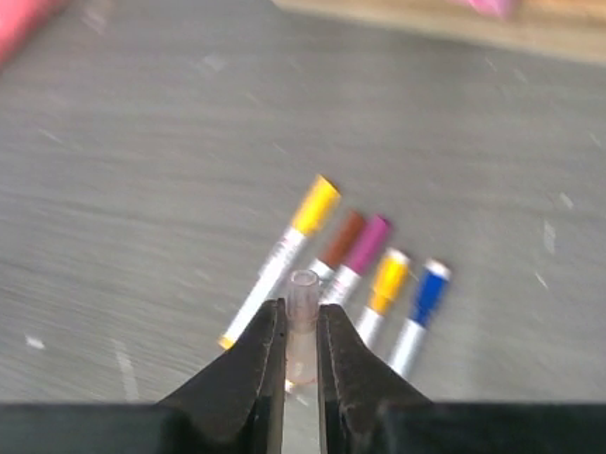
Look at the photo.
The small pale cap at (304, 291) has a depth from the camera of 140mm.
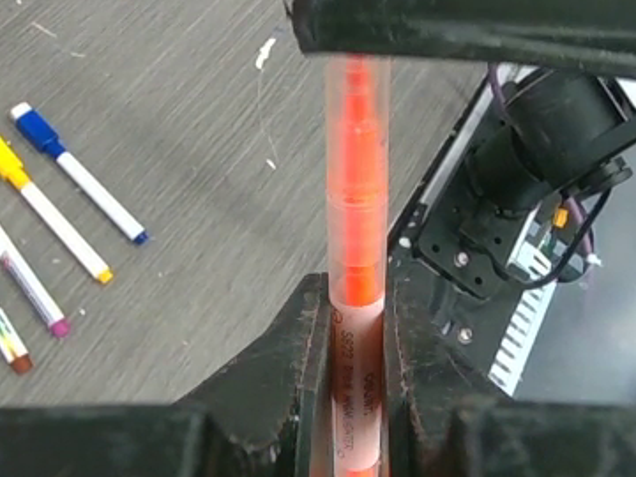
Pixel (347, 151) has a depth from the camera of 104mm.
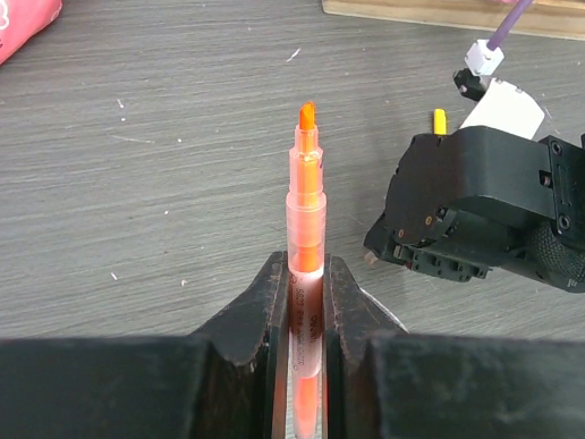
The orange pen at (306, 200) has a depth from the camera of 109mm.
